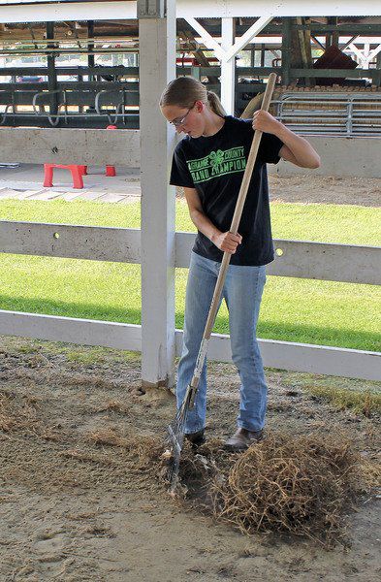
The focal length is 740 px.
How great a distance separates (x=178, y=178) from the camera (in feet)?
10.9

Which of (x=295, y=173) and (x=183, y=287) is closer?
(x=295, y=173)

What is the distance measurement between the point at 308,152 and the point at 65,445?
1.85 meters

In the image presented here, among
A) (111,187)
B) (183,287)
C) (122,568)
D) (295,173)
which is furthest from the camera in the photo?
(111,187)

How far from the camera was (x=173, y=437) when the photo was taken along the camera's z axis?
338 centimetres

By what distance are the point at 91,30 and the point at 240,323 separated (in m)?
15.2

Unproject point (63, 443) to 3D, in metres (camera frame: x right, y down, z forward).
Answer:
(-0.64, 0.77, 3.69)

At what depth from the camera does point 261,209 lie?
10.7 ft

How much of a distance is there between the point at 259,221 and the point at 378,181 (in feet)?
30.3

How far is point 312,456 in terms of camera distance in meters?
3.32

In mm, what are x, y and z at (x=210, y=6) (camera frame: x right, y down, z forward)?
(361, -5045, 13055)

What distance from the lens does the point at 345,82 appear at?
52.6 feet

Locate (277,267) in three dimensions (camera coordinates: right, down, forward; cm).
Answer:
(48, -13, 405)

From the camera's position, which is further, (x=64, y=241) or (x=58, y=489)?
(x=64, y=241)

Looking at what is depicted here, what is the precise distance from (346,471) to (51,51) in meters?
13.7

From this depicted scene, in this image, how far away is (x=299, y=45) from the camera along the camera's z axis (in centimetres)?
1577

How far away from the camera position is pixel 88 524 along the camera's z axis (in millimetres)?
2963

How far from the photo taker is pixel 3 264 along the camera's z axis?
7480 mm

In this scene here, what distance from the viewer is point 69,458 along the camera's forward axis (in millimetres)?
3525

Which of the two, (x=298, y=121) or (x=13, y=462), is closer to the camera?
(x=13, y=462)

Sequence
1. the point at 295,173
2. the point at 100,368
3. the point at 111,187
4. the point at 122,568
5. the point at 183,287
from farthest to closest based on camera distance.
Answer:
the point at 111,187 → the point at 183,287 → the point at 100,368 → the point at 295,173 → the point at 122,568

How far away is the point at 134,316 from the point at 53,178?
280 inches

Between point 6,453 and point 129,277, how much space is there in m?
3.56
